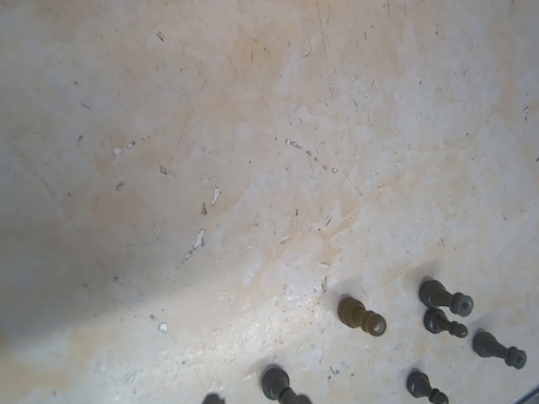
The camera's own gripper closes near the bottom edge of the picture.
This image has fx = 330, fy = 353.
The black pawn at pixel (419, 382) within 25 centimeters of the fingers' ends? yes
